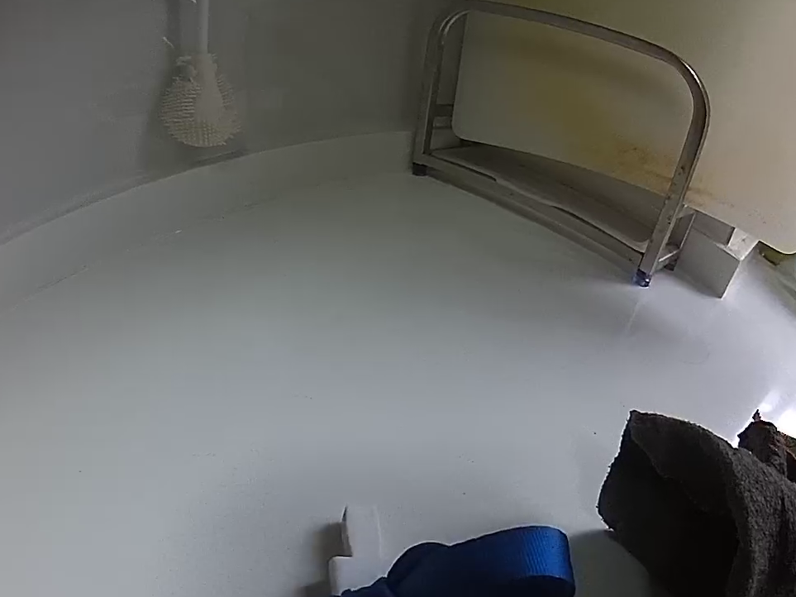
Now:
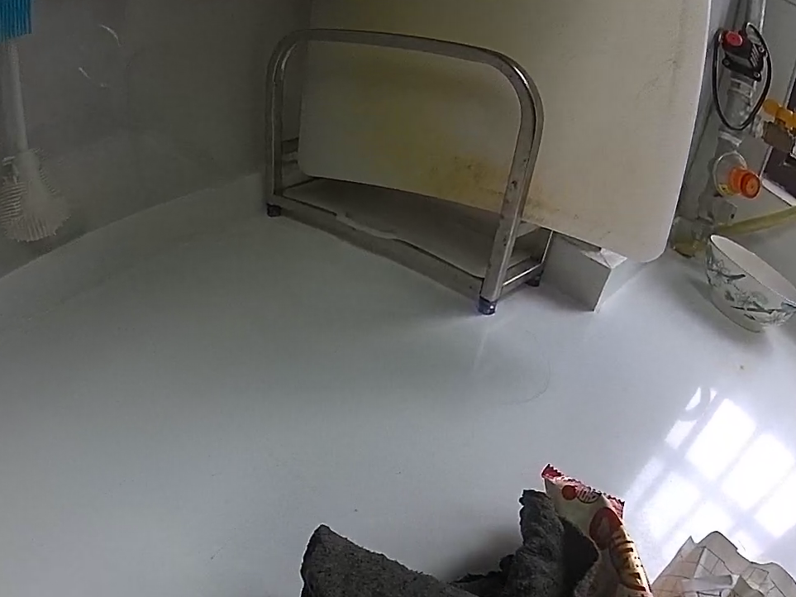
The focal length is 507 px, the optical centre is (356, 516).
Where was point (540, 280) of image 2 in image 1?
[675, 265]
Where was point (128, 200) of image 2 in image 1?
[290, 131]
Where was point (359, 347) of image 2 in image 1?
[548, 295]
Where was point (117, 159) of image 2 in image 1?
[285, 88]
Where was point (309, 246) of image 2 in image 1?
[465, 205]
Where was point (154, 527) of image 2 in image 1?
[395, 427]
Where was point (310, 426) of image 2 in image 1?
[529, 354]
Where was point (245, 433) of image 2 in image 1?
[469, 351]
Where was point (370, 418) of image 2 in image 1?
[580, 356]
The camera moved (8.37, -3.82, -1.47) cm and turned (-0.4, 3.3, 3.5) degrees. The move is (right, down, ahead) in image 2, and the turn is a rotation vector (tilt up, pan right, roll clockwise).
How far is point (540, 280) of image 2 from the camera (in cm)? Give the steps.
Match in image 1: (675, 265)
Lens distortion: too large to triangulate
Depth ~ 33.6 cm
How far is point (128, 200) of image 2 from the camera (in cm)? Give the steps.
Match in image 1: (290, 131)
Lens distortion: too large to triangulate
Depth ~ 27.8 cm
